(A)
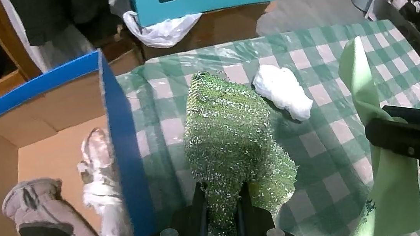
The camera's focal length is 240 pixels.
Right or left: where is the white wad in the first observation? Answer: right
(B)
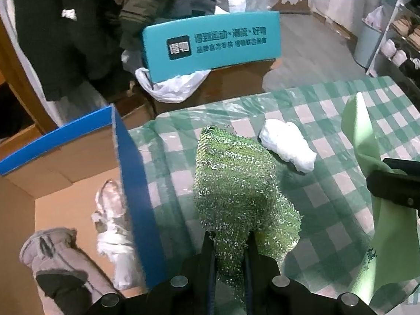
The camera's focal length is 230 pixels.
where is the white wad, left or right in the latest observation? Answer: right
